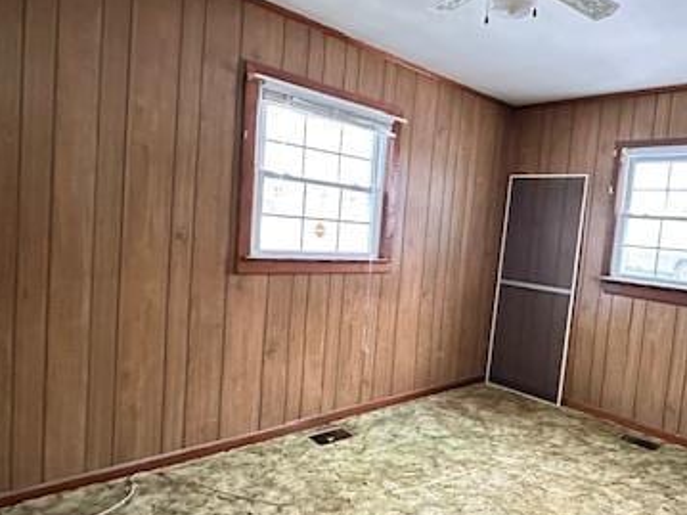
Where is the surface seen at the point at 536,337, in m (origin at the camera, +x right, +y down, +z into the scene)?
(1.66, 0.69, 4.08)

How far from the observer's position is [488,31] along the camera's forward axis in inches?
112

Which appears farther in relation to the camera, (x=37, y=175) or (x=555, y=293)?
(x=555, y=293)

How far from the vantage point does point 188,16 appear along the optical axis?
2784 millimetres

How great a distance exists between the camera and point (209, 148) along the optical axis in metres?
2.91

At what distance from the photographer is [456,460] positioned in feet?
9.61

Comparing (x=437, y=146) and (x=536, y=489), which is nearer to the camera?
(x=536, y=489)

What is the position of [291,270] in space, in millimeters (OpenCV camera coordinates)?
(-278, 85, 3246)

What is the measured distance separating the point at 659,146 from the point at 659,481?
2.27 m

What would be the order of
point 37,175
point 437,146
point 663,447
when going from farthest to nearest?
point 437,146 → point 663,447 → point 37,175

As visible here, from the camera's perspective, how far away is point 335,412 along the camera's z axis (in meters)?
3.55

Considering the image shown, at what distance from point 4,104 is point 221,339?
143 cm

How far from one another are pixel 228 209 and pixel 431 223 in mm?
1616

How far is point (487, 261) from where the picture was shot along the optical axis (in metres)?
4.38

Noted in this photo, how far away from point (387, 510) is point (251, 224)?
5.53 ft

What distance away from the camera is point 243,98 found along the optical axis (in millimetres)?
2975

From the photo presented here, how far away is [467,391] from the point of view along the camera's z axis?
422 cm

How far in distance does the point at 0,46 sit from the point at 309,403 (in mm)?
2365

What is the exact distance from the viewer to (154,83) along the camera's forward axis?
272 centimetres

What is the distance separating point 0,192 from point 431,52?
2.44 metres

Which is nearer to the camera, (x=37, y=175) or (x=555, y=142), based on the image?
(x=37, y=175)

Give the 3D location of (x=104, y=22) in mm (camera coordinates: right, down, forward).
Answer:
(-1025, -1052, 2576)

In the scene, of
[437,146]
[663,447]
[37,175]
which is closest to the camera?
[37,175]
